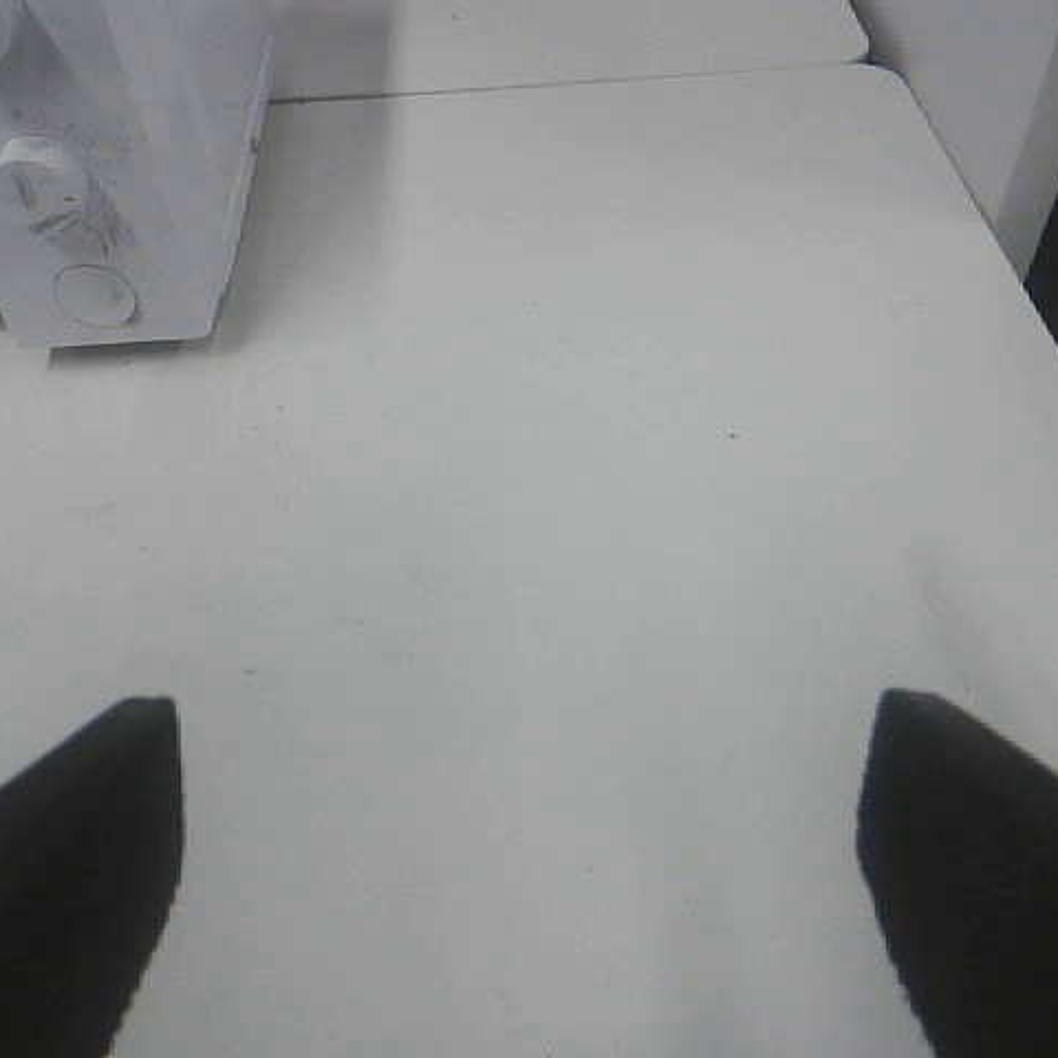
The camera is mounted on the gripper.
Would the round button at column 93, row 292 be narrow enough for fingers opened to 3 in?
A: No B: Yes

B

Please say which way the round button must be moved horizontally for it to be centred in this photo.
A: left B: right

B

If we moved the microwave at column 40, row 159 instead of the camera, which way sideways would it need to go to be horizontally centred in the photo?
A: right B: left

A

